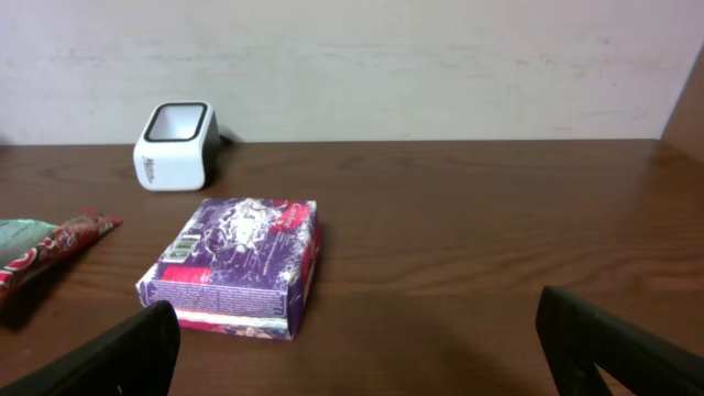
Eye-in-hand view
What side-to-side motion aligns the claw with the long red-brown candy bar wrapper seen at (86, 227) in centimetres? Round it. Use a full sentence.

For the fingers to line up with the long red-brown candy bar wrapper seen at (86, 227), the hand should shift 27 centimetres to the left.

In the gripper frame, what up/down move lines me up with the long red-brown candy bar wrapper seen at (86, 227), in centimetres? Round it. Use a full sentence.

The gripper's vertical error to the long red-brown candy bar wrapper seen at (86, 227), expressed in its own frame, is 11 centimetres down.

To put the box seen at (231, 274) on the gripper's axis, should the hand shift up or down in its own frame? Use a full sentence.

In the tool frame, pointing straight at the box seen at (231, 274) requires the gripper to move down.

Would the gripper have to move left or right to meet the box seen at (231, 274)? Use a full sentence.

Compared with the jaws, the box seen at (231, 274) is off to the left.

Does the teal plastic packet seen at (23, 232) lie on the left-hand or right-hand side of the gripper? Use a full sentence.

For alignment with the teal plastic packet seen at (23, 232), the direction of travel is left.

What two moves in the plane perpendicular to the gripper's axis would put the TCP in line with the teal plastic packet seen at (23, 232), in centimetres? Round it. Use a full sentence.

In gripper coordinates, pointing the fingers straight at the teal plastic packet seen at (23, 232) calls for a shift of 32 centimetres to the left and 10 centimetres down.

